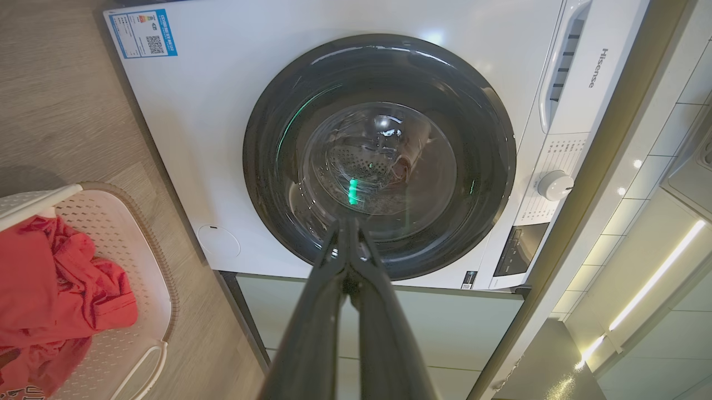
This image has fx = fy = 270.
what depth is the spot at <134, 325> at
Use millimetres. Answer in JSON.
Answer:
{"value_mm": 438}
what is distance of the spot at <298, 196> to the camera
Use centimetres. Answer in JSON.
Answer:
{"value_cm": 54.3}
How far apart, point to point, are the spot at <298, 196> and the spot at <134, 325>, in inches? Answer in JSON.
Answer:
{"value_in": 13.7}
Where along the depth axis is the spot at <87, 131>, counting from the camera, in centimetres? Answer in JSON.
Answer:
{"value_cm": 43.7}
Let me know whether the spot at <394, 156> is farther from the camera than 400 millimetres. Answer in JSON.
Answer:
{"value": true}
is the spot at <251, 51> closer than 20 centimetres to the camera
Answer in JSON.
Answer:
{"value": false}
